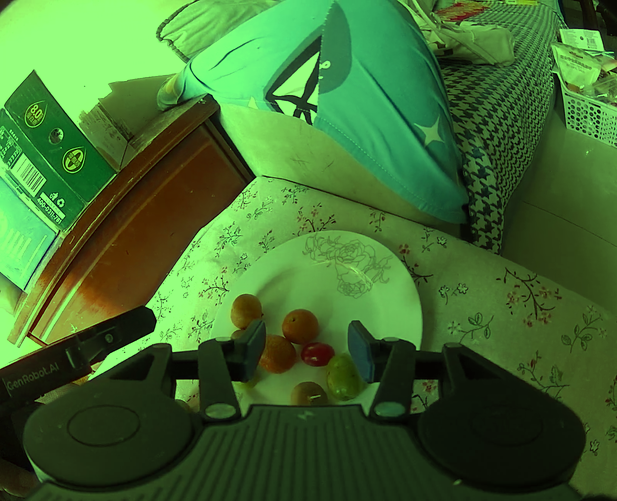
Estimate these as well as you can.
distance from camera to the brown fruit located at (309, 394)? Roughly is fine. 182 millimetres
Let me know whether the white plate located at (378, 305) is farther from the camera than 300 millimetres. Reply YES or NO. NO
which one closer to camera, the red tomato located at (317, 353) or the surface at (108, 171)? the red tomato located at (317, 353)
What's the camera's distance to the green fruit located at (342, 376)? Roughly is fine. 180 millimetres
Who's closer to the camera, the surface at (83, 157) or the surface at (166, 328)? the surface at (83, 157)
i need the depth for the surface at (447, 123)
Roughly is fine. 187 millimetres
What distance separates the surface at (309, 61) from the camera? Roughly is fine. 177 millimetres
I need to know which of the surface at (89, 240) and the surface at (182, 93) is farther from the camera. the surface at (182, 93)
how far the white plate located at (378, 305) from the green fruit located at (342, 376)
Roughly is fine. 68 millimetres
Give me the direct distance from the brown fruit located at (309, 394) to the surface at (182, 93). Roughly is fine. 468 millimetres
